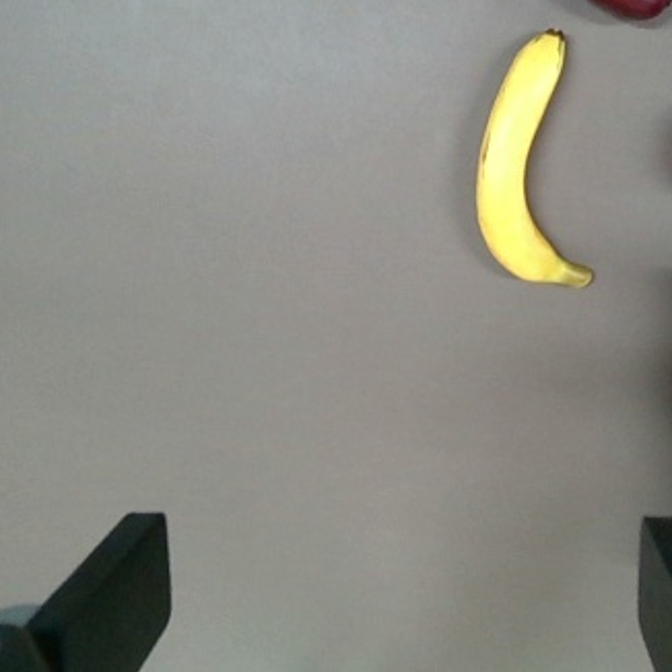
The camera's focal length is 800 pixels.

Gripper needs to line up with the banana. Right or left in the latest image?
Right.
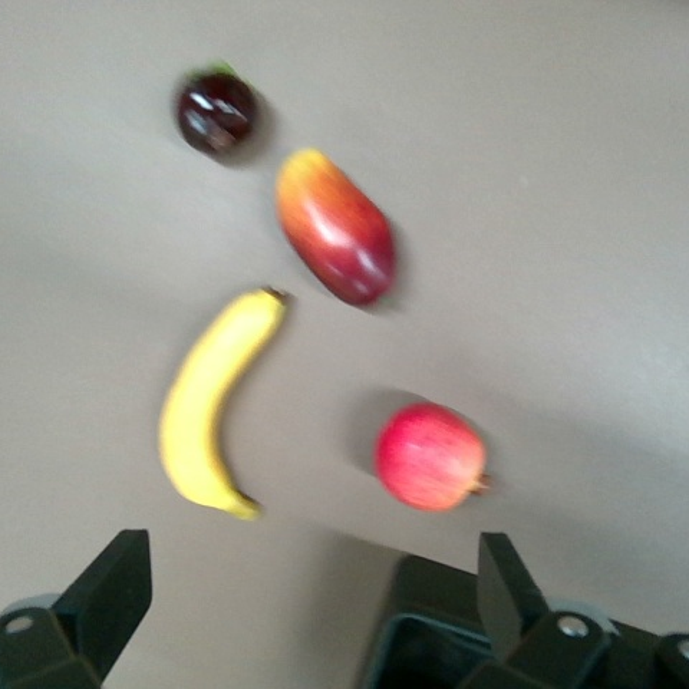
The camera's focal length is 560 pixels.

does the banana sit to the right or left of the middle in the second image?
Left.
